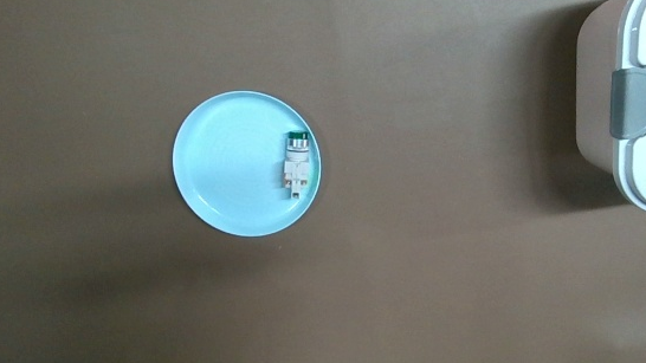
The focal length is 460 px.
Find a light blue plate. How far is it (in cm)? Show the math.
Pixel: (230, 143)
Opposite edges: (173, 163), (320, 163)
Span in the image = 320 - 173 = 147 px
True span: about 18.5 cm
Depth = focal length * true span / span in the image = 460 * 18.5 / 147 = 57.9 cm
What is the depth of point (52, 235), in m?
0.617
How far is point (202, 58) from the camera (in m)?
0.547
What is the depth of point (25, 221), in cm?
61.0
